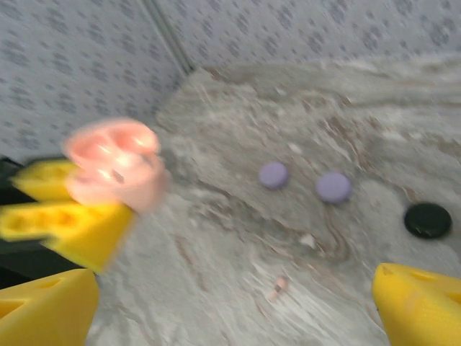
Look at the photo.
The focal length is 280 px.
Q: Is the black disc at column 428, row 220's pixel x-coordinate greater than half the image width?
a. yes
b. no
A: a. yes
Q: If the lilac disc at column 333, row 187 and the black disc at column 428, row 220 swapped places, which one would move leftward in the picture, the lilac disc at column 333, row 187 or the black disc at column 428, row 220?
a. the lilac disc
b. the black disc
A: b. the black disc
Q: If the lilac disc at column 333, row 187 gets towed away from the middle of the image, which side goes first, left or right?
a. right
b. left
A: a. right
